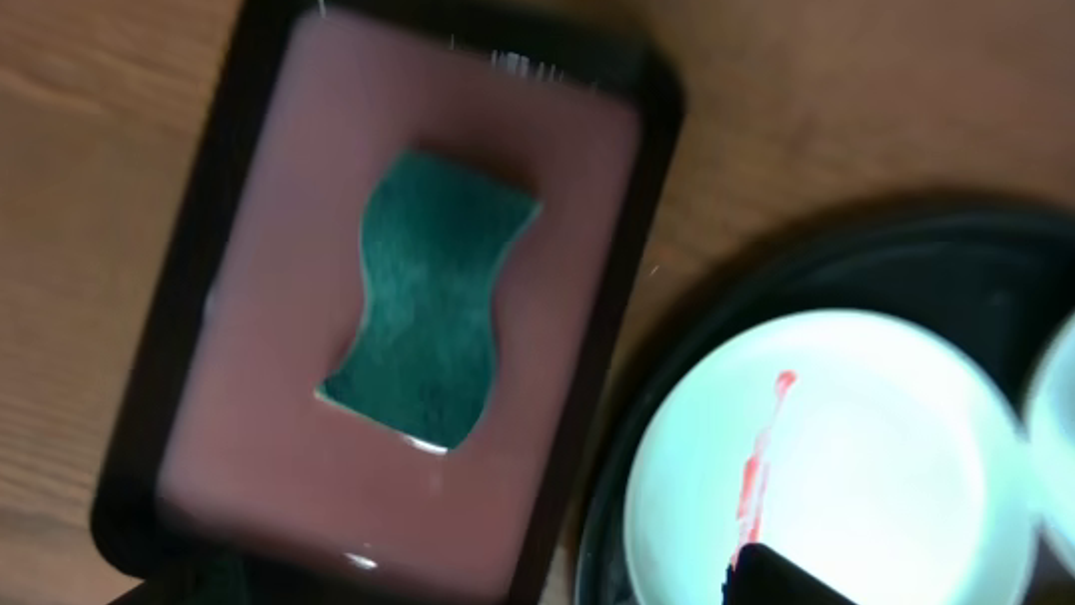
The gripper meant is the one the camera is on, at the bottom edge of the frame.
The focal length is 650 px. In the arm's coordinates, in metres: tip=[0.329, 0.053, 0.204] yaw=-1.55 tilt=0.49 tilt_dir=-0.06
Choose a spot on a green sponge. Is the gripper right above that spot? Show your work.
Green sponge: pixel (446, 218)
Where the gripper would land: (468, 440)
Gap right in the picture ≈ -0.010 m
Gap up in the picture ≈ 0.093 m
Picture right, in the arm's axes = (cos(yaw), sin(yaw)) = (cos(-1.55), sin(-1.55)) = (0.021, -1.000)
Picture up, in the arm's axes = (-sin(yaw), cos(yaw)) = (1.000, 0.021)
Move = gap right × picture right + gap up × picture up = -0.010 × (0.021, -1.000) + 0.093 × (1.000, 0.021) = (0.093, 0.012) m
Goal = tip + move = (0.329, 0.053) + (0.093, 0.012) = (0.422, 0.065) m
Length of the move = √(0.093² + 0.012²) = 0.094 m
Lined up (within 0.02 m)? 0.094 ≥ 0.02, so no
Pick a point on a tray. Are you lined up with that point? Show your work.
Tray: pixel (984, 272)
Where the gripper would land: (468, 440)
Gap right in the picture ≈ 0.243 m
Gap up in the picture ≈ 0.077 m
Picture right, in the arm's axes = (cos(yaw), sin(yaw)) = (cos(-1.55), sin(-1.55)) = (0.021, -1.000)
Picture up, in the arm's axes = (-sin(yaw), cos(yaw)) = (1.000, 0.021)
Move = gap right × picture right + gap up × picture up = 0.243 × (0.021, -1.000) + 0.077 × (1.000, 0.021) = (0.082, -0.241) m
Goal = tip + move = (0.329, 0.053) + (0.082, -0.241) = (0.411, -0.188) m
Length of the move = √(0.082² + (-0.241)²) = 0.255 m
Lined up (within 0.02 m)? 0.255 ≥ 0.02, so no
